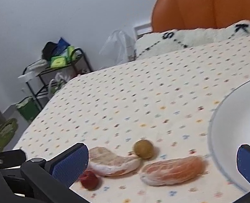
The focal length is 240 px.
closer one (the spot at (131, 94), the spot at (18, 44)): The spot at (131, 94).
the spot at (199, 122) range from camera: 12.5 inches.
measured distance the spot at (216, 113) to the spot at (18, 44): 92.9 inches.
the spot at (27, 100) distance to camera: 87.3 inches.
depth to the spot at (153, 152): 11.8 inches.
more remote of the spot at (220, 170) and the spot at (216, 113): The spot at (216, 113).
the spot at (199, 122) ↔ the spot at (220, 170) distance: 5.0 inches.
